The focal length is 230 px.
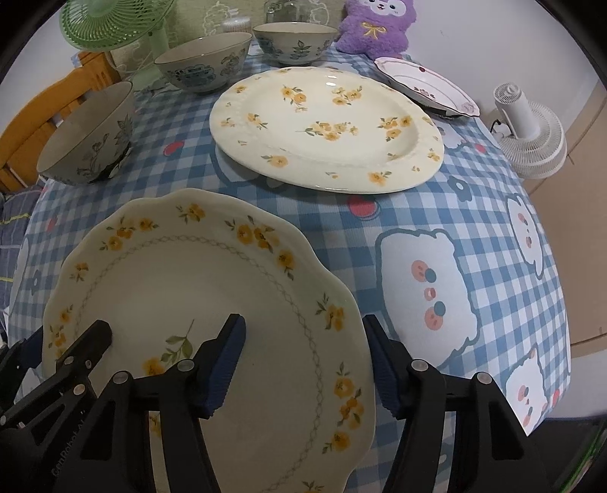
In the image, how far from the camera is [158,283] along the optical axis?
127mm

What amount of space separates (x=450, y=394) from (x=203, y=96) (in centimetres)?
35.5

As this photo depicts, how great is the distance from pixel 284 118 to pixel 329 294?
0.576 feet

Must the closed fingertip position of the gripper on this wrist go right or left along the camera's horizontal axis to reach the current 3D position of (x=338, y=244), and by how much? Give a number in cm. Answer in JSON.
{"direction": "right", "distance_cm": 2.4}

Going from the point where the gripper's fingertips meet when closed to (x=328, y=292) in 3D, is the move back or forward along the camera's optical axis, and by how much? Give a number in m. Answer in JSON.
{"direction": "back", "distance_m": 0.024}

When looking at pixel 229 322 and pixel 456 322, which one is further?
pixel 456 322

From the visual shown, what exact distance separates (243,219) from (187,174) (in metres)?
0.099

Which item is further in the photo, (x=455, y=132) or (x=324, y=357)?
(x=455, y=132)

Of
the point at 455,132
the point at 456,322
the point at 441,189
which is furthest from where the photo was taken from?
the point at 455,132

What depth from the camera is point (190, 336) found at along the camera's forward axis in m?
0.120

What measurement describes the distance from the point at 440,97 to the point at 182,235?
40.8 centimetres

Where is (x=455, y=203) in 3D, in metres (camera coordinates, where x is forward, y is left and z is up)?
(0.174, -0.139, 0.051)

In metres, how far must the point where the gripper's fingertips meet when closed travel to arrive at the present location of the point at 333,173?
0.091

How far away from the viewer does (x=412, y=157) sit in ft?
0.480

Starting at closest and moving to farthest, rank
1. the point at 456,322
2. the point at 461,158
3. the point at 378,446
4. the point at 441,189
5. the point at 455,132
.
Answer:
1. the point at 378,446
2. the point at 456,322
3. the point at 441,189
4. the point at 461,158
5. the point at 455,132

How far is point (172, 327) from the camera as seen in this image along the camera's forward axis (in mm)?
121

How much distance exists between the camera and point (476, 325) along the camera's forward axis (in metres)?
0.135

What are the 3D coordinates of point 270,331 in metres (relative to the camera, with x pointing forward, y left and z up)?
(0.118, 0.016, -0.037)

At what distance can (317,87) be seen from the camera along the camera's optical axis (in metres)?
0.208

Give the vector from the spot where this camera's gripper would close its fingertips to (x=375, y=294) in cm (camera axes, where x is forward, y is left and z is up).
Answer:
(1.2, -4.5, 1.5)

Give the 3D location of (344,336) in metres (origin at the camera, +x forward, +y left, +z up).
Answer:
(0.099, -0.019, -0.034)

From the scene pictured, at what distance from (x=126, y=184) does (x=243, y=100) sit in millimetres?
135

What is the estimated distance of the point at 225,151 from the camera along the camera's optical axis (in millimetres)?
138

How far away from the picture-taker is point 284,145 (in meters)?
0.174

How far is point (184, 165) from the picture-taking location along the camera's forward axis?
176 mm

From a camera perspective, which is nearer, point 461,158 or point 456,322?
point 456,322
